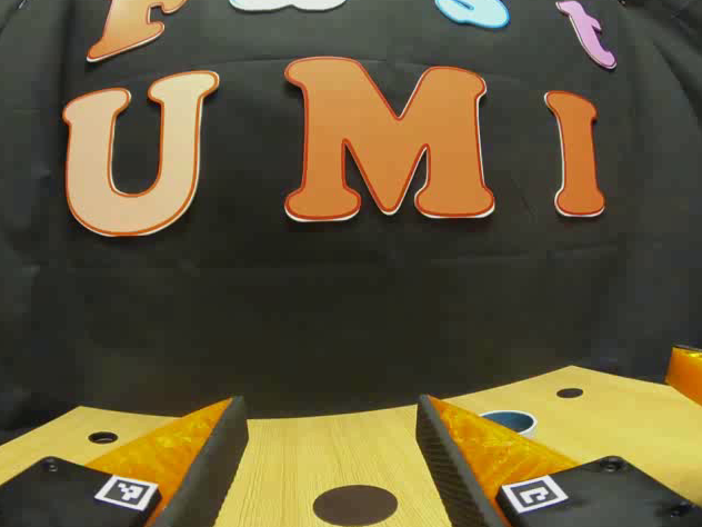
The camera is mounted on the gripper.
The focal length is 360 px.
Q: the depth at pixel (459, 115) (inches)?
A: 21.3 inches
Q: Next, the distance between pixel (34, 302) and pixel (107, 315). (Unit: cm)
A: 18.8 centimeters
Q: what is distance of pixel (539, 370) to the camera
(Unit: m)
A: 0.622 meters
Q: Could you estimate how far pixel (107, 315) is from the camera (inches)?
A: 19.4 inches
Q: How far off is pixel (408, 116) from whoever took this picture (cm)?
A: 52.6 centimeters
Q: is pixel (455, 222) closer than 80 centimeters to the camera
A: yes
